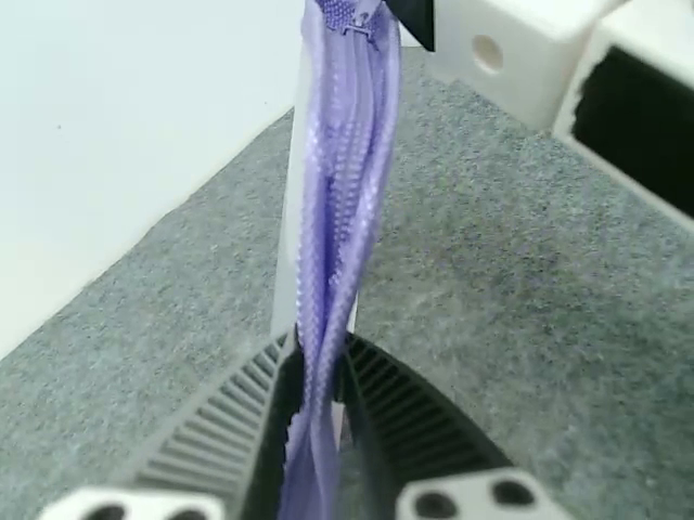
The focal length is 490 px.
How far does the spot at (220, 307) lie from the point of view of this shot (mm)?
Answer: 383 millimetres
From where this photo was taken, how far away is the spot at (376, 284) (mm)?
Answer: 347 millimetres
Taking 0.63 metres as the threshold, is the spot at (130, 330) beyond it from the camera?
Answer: no
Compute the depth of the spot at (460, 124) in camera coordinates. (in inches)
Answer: 19 inches
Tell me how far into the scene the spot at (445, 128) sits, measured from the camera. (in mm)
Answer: 477 millimetres
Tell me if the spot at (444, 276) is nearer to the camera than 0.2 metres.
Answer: no
